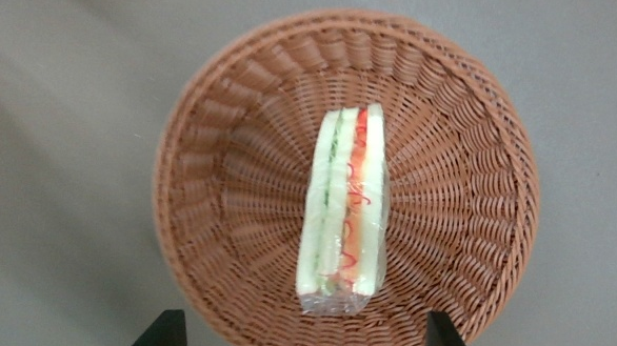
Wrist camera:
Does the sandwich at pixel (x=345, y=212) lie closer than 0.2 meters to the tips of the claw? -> Yes.
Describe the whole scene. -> A round, reddish-brown wicker basket sits on a plain grey surface, seen from above. Inside it is a sandwich in clear plastic wrap, with white bread and green and red-orange layers. Two dark gripper tips show at the bottom edge of the photo.
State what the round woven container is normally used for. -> Holding or carrying items
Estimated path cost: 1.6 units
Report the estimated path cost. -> The estimated path cost is 1.6 units.
